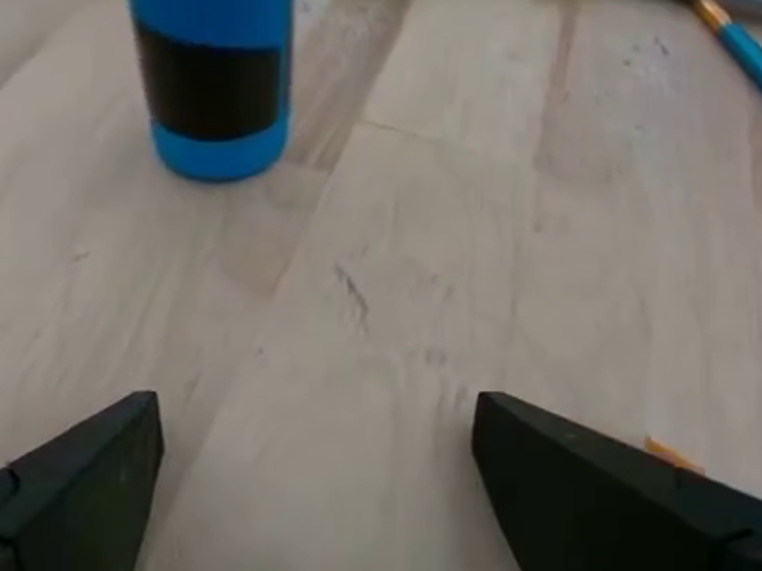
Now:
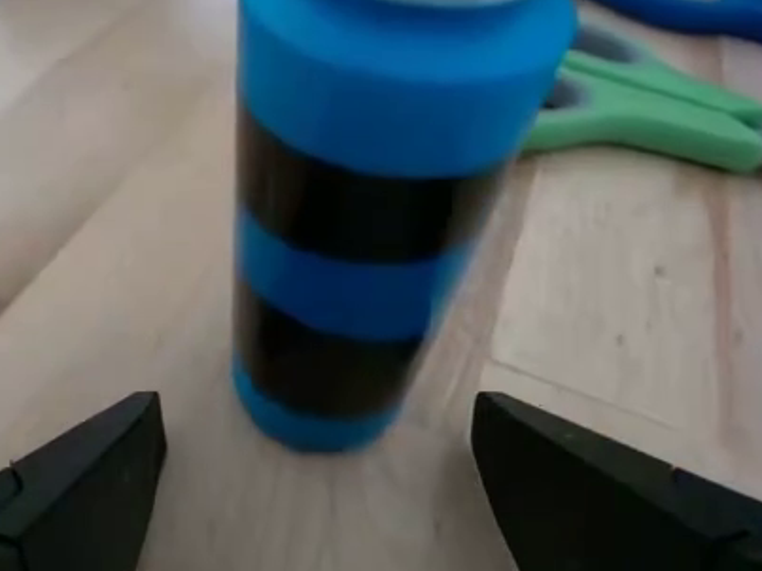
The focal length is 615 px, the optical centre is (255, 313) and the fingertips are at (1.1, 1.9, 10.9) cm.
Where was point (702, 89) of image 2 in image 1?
out of view
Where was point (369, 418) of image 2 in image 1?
[256, 134]
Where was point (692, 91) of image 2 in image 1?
out of view
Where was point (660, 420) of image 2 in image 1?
[487, 152]
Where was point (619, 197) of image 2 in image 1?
[485, 6]
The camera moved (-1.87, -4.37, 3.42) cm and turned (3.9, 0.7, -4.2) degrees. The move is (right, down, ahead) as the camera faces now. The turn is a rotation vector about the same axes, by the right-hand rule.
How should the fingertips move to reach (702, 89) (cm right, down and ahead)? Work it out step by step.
Match in image 1: out of view, so can't triangulate
Estimated depth ≈ 16.2 cm
Right of the camera ≈ 11.9 cm
Down from the camera ≈ -6.0 cm
Offset = (right, down, depth) − fingertips = (11.9, -6.0, 16.2) − (1.1, 1.9, 10.9) = (10.8, -7.9, 5.3) cm
Is that point where the fingertips would close? no
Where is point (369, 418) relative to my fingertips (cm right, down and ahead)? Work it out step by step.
Match in image 1: (256, 134)
Lens distortion: small
With the camera's turn undone = (256, 134) rotated by (-3.9, -0.7, 4.2) degrees = (260, 179)
Parallax in y = 179 − 418 = -239 px
Pixels from centre = 179 − 313 = -134 px
Depth = (focal length × move down − pixels from centre × move ahead) ÷ parallax = (615 × (-4.37) − (-134) × 3.42) ÷ (-239) = (-2687.55 − (-458.28)) ÷ (-239) = -2229.27 ÷ (-239) = 9.3 cm
Right of the camera = (x − centre x) × depth ÷ focal length = (369 − 255) × 9.3 ÷ 615 = 1.7 cm
Down from the camera = (y − centre y) × depth ÷ focal length = (418 − 313) × 9.3 ÷ 615 = 1.6 cm
Offset = (right, down, depth) − fingertips = (1.7, 1.6, 9.3) − (1.1, 1.9, 10.9) = (0.6, -0.3, -1.6) cm
Is that point where the fingertips would close? yes
